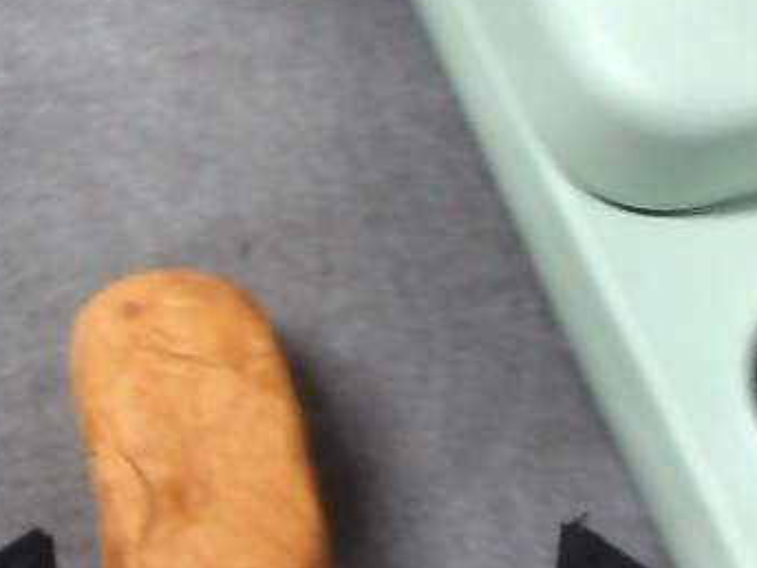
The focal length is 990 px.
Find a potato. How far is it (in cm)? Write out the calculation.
Pixel: (215, 551)
Endpoints: (99, 491), (308, 457)
Size in the image = sqrt((308 - 99)^2 + (491 - 457)^2) = 212 px
True size: about 4.4 cm
Distance = focal length * true size / size in the image = 990 * 4.4 / 212 = 20.5 cm
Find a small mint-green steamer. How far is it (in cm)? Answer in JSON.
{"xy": [720, 69], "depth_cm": 19.8}
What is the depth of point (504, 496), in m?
0.25
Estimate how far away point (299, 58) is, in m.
0.31
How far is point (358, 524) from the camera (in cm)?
24.6
